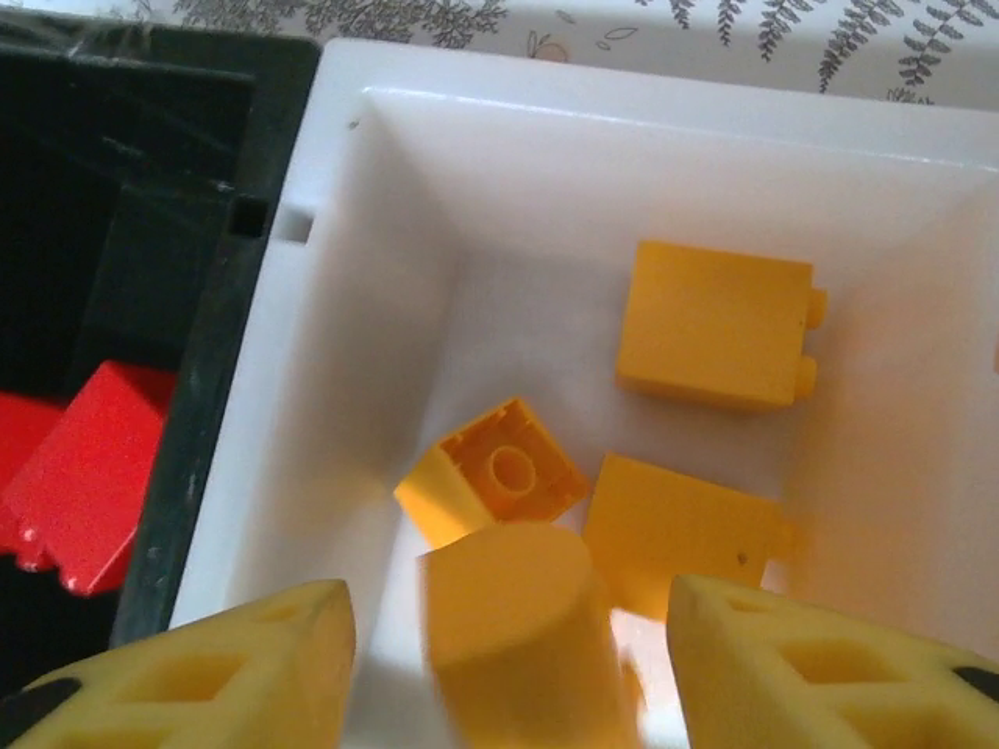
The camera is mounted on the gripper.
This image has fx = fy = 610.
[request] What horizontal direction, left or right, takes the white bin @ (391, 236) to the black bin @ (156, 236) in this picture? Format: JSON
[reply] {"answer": "left"}
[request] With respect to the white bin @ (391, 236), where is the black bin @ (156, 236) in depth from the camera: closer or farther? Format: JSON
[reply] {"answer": "farther"}
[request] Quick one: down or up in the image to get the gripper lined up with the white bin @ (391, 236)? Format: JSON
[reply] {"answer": "up"}
